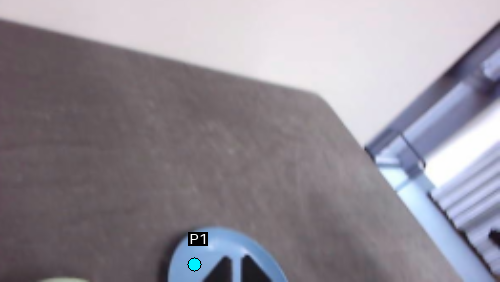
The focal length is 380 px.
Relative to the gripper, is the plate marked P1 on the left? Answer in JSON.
{"estimate": true}
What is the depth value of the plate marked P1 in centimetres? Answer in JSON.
{"estimate_cm": 52.8}
